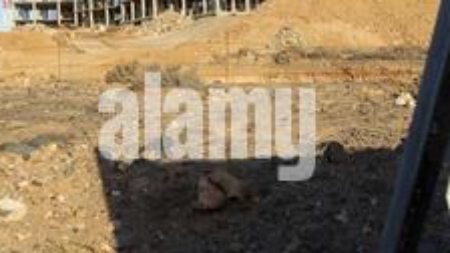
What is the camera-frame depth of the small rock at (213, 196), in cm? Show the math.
Edge pixels: (210, 176), (210, 212)
Physical size across the view ≈ 22.7 cm
Size in the image = 212 − 176 = 36 px
Focal length ≈ 960 px
Depth = focal length × physical size ÷ size in the image = 960 × 22.7 ÷ 36 = 605.3 cm
